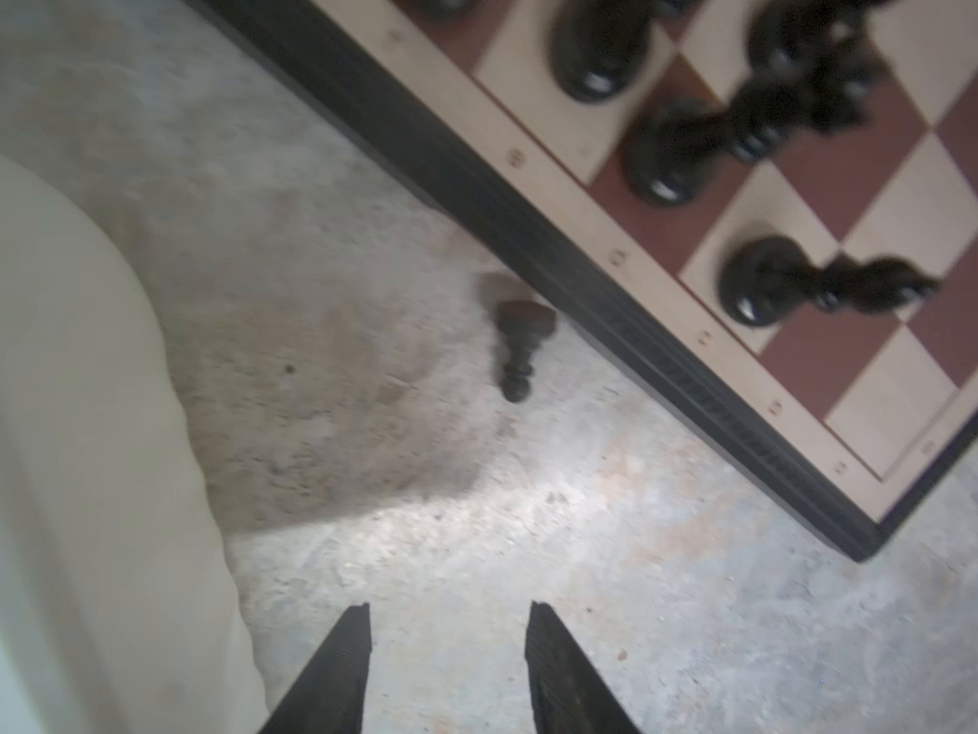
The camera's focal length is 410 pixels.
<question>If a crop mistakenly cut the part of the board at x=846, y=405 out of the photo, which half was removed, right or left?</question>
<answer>right</answer>
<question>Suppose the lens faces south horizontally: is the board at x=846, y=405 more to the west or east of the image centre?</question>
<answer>west</answer>
